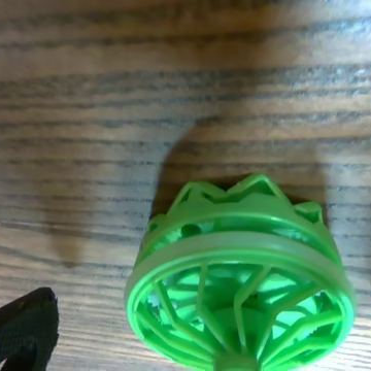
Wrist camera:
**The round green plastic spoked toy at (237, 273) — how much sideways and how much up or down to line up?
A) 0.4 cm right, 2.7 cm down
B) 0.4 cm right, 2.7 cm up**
B) 0.4 cm right, 2.7 cm up

